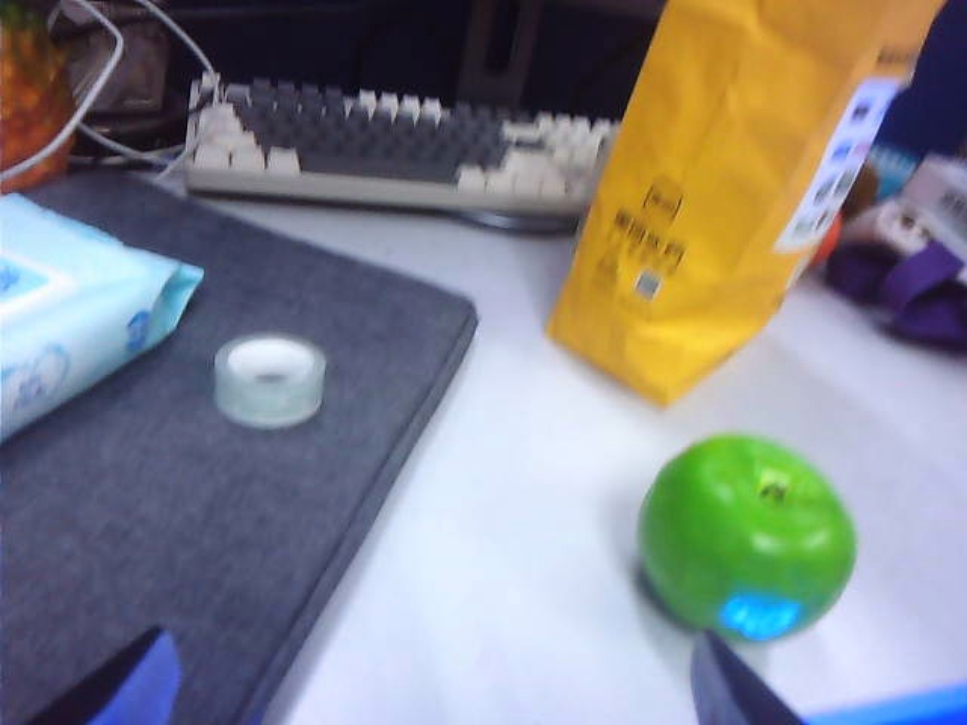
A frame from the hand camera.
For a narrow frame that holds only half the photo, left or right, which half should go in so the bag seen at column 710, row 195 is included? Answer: right
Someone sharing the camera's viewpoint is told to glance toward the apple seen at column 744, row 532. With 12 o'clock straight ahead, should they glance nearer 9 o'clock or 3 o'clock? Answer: 3 o'clock
